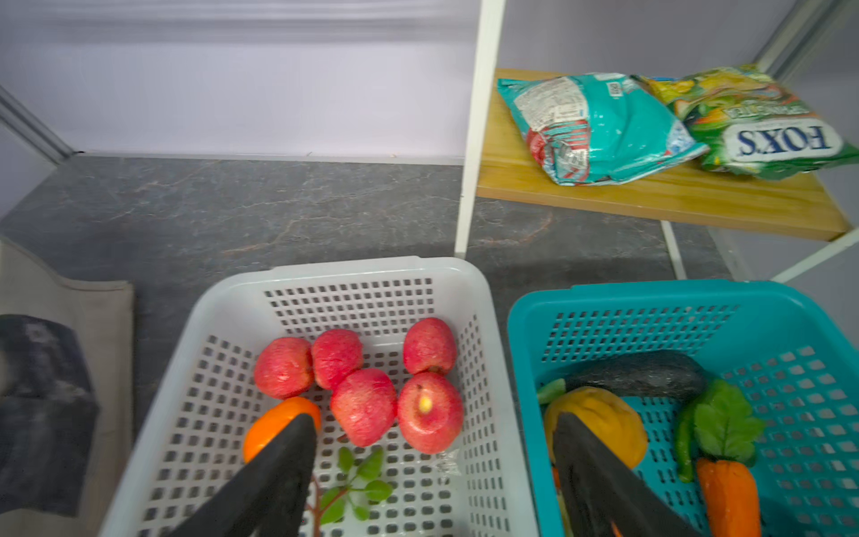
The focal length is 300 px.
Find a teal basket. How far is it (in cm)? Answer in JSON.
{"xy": [753, 330], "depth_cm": 27.4}
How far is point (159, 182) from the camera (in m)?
0.524
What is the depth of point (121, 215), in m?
0.484
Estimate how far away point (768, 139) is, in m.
0.240
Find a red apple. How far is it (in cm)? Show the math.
Pixel: (431, 409)
Edge pixels: (402, 390), (457, 435)
Apparent size = √((457 - 402)² + (435 - 390)²) = 71 px
Actual size ≈ 5.9 cm
Distance from the camera = focal length × actual size / apparent size = 300 × 5.9 / 71 = 24.9 cm
